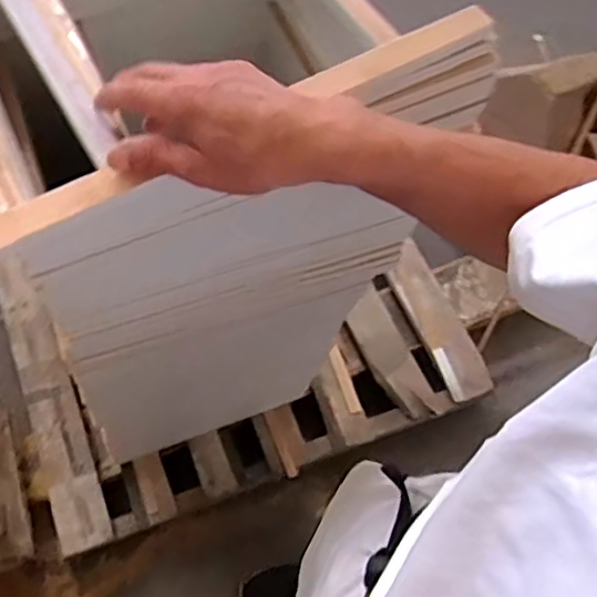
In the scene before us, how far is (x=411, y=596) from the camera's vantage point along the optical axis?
0.342 metres

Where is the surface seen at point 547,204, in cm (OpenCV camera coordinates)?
(14.9, -5.8, 40.4)

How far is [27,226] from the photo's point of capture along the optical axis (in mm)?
373

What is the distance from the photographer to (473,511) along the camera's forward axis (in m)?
0.313

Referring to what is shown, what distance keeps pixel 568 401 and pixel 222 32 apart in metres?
0.574

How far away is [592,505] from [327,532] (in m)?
0.358

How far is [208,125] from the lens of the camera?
1.197 feet

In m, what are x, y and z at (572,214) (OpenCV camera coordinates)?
(0.157, -0.050, 0.391)

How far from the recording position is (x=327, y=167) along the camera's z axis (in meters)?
0.374

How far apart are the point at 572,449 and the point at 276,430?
1.180 meters

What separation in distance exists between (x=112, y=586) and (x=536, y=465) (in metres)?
1.294

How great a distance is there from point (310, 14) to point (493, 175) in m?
0.255

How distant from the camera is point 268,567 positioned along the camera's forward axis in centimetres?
142.6

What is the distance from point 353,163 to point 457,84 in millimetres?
191

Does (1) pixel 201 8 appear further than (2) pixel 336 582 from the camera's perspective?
Yes

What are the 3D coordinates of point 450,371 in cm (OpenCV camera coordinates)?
(34.3, 16.4, 154.1)

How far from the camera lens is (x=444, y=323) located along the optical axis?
1.584m

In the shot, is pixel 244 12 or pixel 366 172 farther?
pixel 244 12

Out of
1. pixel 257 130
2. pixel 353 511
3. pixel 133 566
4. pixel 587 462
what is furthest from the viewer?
pixel 133 566

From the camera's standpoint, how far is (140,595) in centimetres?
137.0

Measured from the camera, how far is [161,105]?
371 millimetres

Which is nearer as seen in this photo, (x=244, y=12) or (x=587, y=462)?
(x=587, y=462)

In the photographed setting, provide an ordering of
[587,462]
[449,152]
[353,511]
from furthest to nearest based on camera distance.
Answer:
[353,511], [449,152], [587,462]
